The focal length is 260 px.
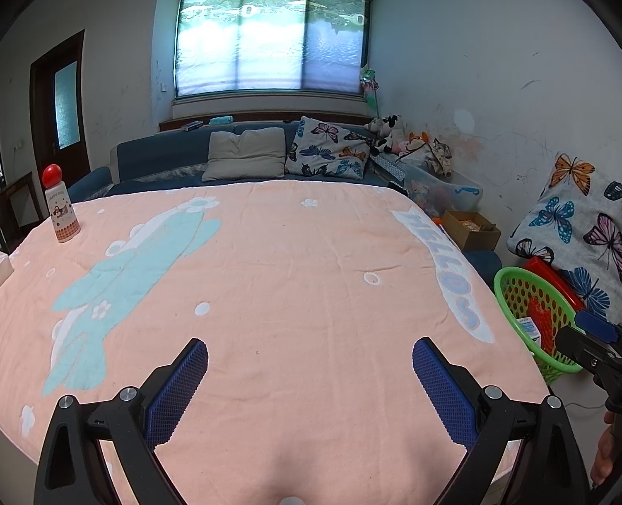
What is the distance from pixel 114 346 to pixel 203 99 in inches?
104.97

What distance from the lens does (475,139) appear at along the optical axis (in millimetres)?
1110

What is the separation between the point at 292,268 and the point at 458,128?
148.6 cm

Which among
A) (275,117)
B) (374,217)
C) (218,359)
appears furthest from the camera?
(275,117)

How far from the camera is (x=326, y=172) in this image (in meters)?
1.76

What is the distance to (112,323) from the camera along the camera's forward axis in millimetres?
251

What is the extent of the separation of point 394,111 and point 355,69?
88.8 centimetres

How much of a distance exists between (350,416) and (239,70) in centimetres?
290.7

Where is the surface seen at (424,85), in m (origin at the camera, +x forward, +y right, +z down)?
(1.439, 0.829, -1.244)

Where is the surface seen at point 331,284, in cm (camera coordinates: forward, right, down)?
(34.3, 2.7, 4.3)

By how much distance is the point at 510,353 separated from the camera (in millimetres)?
242

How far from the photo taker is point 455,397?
2.46 inches

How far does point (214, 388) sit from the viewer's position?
0.20 meters

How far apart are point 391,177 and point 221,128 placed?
1.34m

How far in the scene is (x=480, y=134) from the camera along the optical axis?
106.3 centimetres

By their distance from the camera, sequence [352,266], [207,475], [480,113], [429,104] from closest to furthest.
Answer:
[207,475] → [352,266] → [480,113] → [429,104]

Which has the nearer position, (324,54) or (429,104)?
(429,104)

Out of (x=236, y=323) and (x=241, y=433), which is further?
(x=236, y=323)

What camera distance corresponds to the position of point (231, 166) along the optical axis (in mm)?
1684

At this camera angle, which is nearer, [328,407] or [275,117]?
[328,407]

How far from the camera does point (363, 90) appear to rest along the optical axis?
2.36 m

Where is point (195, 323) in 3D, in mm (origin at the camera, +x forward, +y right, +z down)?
(271, -137, 82)

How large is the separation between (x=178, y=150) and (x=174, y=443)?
2060mm
